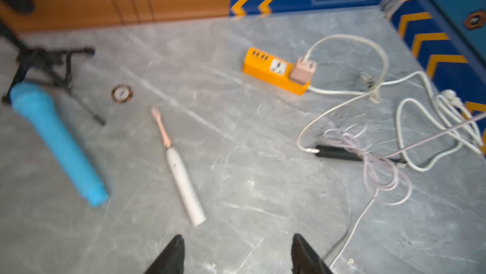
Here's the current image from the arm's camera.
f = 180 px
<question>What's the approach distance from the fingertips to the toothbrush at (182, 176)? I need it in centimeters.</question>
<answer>19.2 cm</answer>
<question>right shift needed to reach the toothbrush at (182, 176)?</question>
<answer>no</answer>
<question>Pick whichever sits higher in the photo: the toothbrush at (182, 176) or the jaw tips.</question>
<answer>the toothbrush at (182, 176)</answer>
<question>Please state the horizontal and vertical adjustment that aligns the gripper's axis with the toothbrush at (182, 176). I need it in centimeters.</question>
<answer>left 9.8 cm, down 10.2 cm</answer>
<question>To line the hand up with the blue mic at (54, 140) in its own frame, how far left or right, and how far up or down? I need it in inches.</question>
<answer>left 11.7 in, down 1.5 in</answer>
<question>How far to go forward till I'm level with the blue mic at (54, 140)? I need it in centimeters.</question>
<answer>19.6 cm</answer>
